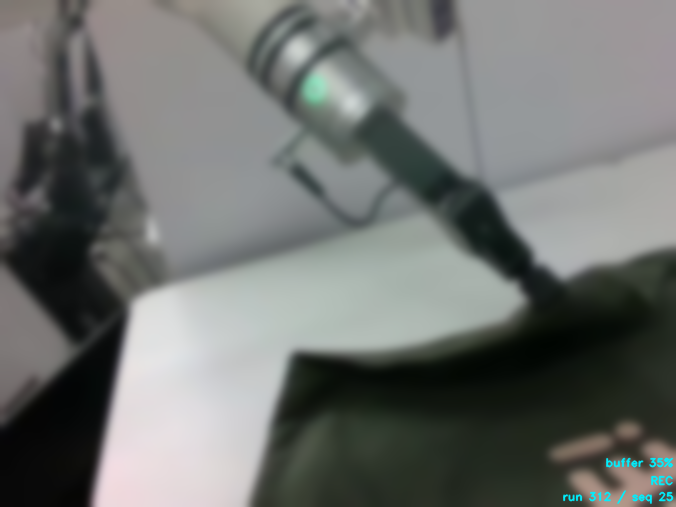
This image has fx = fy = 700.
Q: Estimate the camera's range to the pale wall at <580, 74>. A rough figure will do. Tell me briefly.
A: Estimated at 34 in.
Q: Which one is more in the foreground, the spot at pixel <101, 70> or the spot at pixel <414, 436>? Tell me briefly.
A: Going with the spot at pixel <414, 436>.
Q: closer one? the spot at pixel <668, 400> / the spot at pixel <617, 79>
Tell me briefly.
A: The spot at pixel <668, 400>, by the look of it.
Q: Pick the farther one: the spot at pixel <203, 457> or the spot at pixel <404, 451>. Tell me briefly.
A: Probably the spot at pixel <203, 457>.
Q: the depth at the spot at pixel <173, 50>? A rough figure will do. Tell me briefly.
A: Roughly 30 in.
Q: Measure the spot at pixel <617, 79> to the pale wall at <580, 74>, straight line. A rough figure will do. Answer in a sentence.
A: I get 2 in.
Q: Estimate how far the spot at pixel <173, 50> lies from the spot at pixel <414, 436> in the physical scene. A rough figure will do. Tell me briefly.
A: 21 in
